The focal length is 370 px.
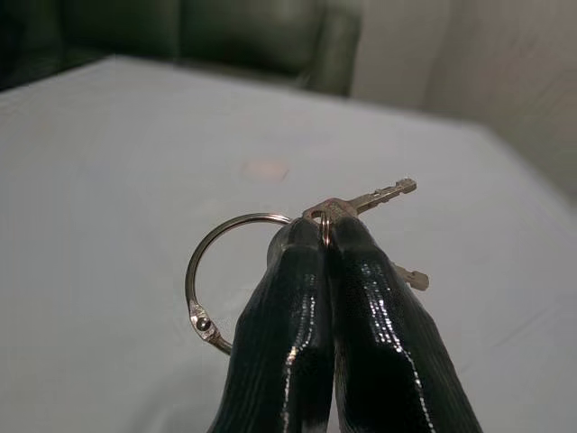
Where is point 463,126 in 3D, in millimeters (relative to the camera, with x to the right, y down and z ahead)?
(397, -188, 814)

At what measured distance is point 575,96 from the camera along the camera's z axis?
77.9 cm

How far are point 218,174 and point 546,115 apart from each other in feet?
2.619

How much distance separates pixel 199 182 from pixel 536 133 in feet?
2.666

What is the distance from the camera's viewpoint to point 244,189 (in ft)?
1.210

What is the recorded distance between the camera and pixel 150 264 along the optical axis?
256 millimetres

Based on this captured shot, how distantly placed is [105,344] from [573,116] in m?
0.957

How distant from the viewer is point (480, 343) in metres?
0.240

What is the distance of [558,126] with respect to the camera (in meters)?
0.798

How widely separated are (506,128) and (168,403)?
999 mm

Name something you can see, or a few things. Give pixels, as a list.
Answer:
- keys (365, 201)
- ring (221, 271)

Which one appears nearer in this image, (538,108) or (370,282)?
(370,282)

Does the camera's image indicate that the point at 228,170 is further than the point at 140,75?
No

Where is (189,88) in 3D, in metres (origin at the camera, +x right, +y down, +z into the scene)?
(-0.222, -0.287, 0.865)

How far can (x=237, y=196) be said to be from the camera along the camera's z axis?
1.166 feet

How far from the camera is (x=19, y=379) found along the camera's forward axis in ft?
0.588

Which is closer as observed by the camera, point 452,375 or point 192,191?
point 452,375

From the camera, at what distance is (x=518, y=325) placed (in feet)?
0.853
